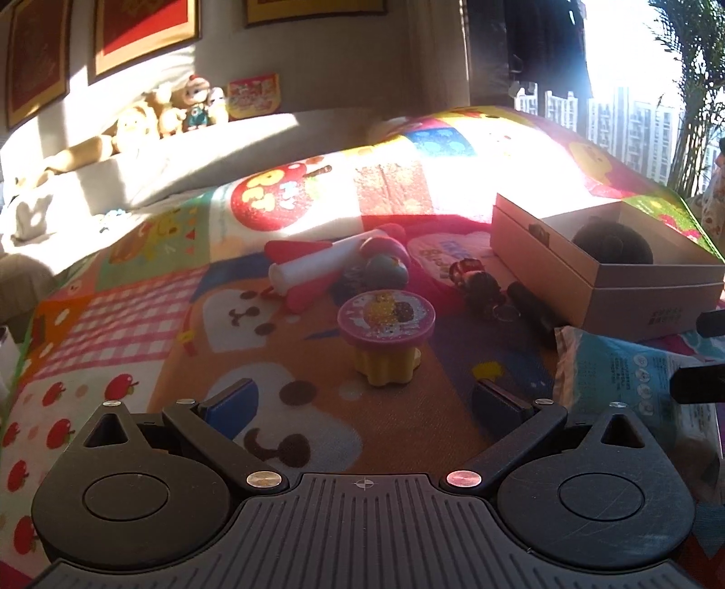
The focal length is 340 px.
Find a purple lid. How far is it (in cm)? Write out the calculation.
Location: (379, 320)
Endpoints: (338, 326), (434, 313)
Apparent span = sqrt((434 - 338)^2 + (326 - 313)^2) = 97 px
True span ≈ 5.5 cm
Depth = focal length * true span / apparent span = 340 * 5.5 / 97 = 19.3 cm
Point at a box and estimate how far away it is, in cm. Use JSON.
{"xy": [625, 301], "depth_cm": 18.9}
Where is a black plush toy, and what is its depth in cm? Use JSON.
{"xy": [610, 242], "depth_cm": 22.0}
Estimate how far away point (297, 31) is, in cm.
120.4
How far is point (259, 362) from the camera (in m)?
0.224
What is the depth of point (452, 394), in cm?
18.8
